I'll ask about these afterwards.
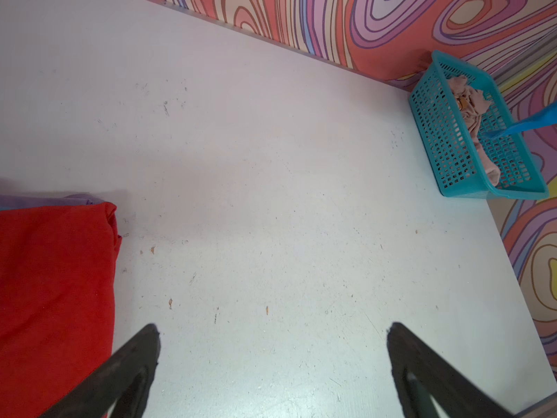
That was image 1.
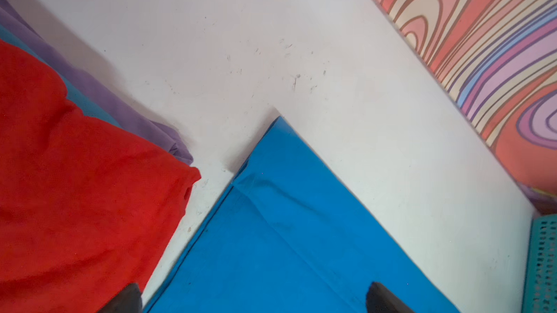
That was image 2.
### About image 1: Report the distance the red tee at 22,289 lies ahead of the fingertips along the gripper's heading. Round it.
8 centimetres.

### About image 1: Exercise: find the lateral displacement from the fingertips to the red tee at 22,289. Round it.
20 centimetres left.

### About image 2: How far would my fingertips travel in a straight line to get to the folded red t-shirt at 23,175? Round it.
14 centimetres.

